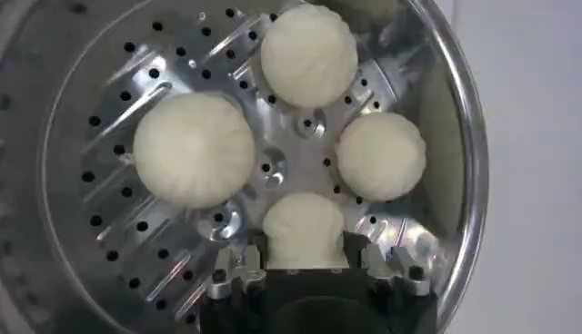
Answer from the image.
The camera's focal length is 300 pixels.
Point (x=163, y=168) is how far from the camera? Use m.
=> 0.161 metres
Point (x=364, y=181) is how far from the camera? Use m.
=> 0.225 metres
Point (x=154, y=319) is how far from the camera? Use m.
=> 0.193 metres
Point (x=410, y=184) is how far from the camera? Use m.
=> 0.231 metres
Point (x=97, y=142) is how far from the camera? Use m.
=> 0.188 metres
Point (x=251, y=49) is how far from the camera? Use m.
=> 0.230 metres
